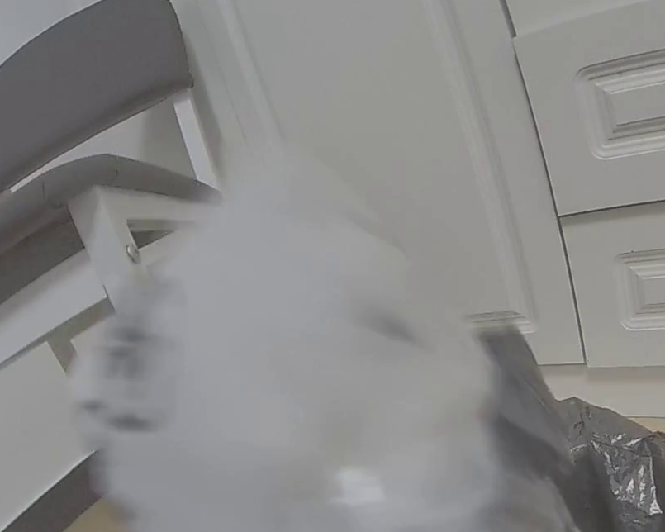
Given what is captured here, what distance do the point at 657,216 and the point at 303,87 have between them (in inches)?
17.42

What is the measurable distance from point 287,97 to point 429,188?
235 mm

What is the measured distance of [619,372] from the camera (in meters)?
0.414

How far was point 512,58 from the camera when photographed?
1.315 ft

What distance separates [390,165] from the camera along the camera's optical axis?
53.1 centimetres

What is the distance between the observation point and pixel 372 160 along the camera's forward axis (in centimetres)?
54.5

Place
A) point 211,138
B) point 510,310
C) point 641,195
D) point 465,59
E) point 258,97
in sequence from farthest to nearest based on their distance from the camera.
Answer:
point 211,138 → point 258,97 → point 510,310 → point 465,59 → point 641,195

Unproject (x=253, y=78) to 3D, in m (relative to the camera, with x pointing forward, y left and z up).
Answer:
(0.624, 0.116, 0.264)

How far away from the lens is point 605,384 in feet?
1.412

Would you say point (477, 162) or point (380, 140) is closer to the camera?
point (477, 162)

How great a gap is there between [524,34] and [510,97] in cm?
6.3

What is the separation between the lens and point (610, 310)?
40.1 centimetres

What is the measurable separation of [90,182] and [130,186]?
5.0 cm

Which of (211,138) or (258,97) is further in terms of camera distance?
(211,138)

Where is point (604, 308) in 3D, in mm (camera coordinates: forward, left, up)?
(404, -288, -31)

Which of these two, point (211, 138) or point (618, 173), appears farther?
point (211, 138)

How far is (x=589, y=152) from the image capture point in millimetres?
370

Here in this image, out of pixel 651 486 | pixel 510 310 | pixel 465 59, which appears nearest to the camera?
pixel 651 486

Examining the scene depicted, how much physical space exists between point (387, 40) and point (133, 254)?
35.2 cm

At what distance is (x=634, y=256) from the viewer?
371mm

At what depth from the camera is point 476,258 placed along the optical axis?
493 mm

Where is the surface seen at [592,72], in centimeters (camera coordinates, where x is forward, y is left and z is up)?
(34.8, -21.8, 19.2)

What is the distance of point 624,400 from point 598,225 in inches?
8.67
